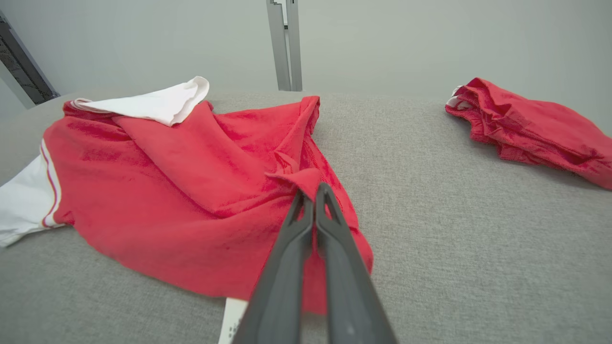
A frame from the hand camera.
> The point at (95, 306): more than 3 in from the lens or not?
Yes.
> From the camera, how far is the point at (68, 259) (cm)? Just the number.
18.8
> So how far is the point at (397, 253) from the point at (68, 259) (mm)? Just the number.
267
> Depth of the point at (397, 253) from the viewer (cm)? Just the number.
17.5
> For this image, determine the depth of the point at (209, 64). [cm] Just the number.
72.6
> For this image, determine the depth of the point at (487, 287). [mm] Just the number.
155
